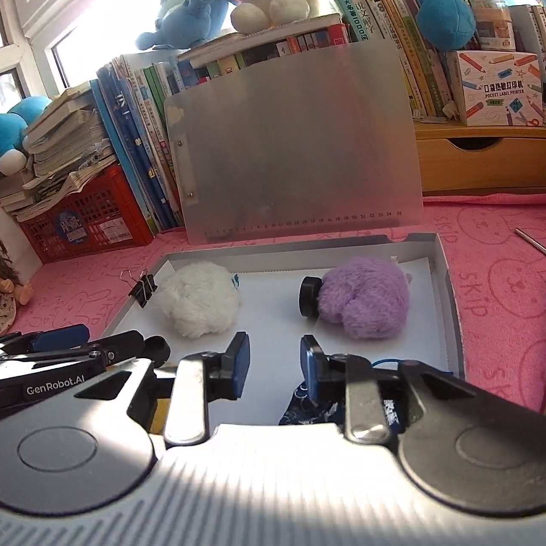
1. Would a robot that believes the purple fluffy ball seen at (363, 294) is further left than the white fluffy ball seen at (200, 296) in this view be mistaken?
yes
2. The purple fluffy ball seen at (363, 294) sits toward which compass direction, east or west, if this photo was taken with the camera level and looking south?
west
